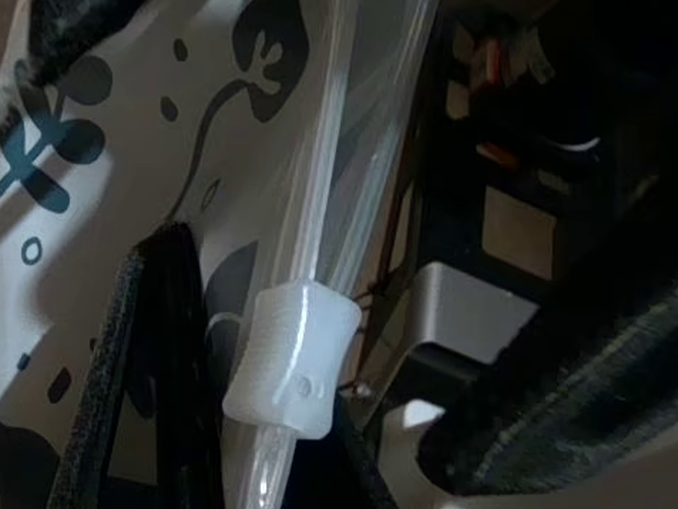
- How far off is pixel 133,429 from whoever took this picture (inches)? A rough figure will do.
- It's 3 in away.
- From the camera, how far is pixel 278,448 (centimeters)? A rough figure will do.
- About 8 cm from the camera.
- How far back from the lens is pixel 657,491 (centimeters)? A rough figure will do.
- 38 cm or so.
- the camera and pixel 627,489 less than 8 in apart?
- Nope
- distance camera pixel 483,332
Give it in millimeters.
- Somewhere near 551 mm.
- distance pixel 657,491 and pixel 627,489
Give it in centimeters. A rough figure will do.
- Straight line: 1 cm.
